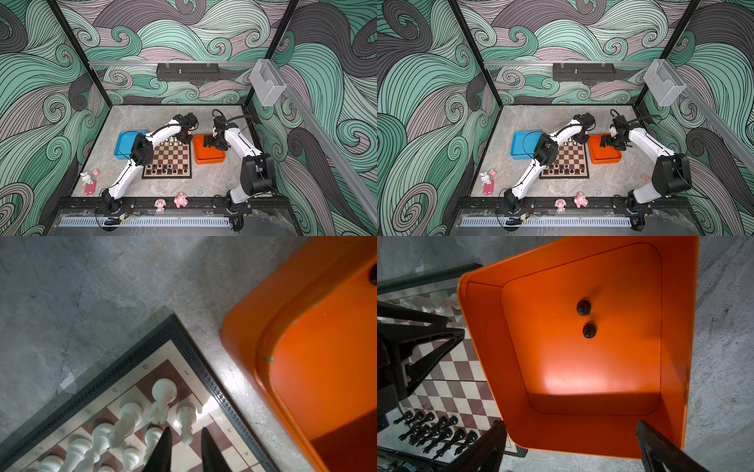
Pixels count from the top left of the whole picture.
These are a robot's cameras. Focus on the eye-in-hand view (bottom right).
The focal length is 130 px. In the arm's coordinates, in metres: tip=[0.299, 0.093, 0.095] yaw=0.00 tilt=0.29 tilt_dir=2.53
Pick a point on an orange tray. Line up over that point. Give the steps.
Orange tray: pixel (491, 358)
Where the gripper would land: (585, 373)
Error right in the picture ~ -0.100 m
Error up in the picture ~ 0.026 m
Picture right, in the arm's axes = (cos(yaw), sin(yaw)) = (cos(0.00), sin(0.00)) = (1.000, 0.000)
Picture up, in the arm's axes = (-sin(yaw), cos(yaw)) = (0.000, 1.000)
Move = error right * picture right + error up * picture up = -0.100 * (1.000, 0.000) + 0.026 * (0.000, 1.000) = (-0.100, 0.026) m
Target = tip + move = (0.299, 0.093) + (-0.100, 0.026) = (0.199, 0.119) m
Distance to move = sqrt((-0.100)**2 + 0.026**2) = 0.103 m
Lined up before the move (within 0.02 m)? 0.103 >= 0.02, so no
